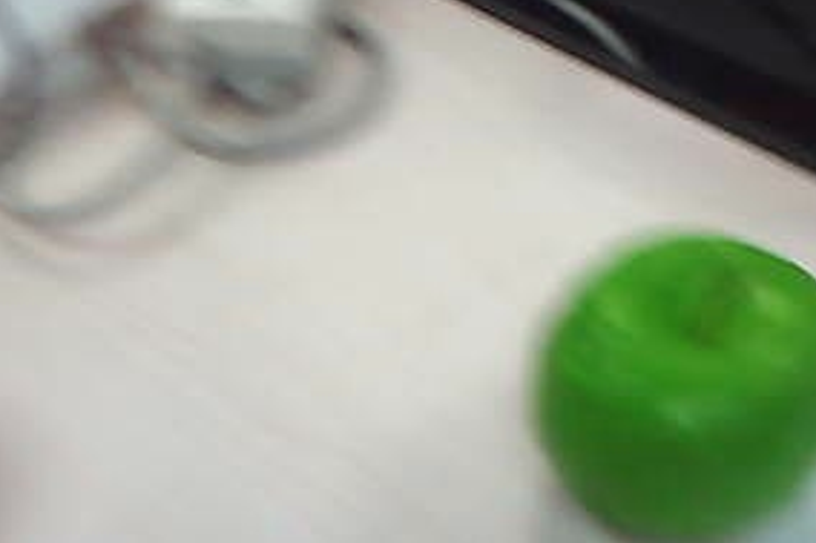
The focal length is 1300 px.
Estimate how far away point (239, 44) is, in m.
0.479
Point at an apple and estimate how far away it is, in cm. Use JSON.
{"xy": [696, 366], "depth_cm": 31.0}
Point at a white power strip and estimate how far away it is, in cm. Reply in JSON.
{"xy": [242, 1], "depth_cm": 47.6}
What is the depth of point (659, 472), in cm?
31.4
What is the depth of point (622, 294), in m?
0.328
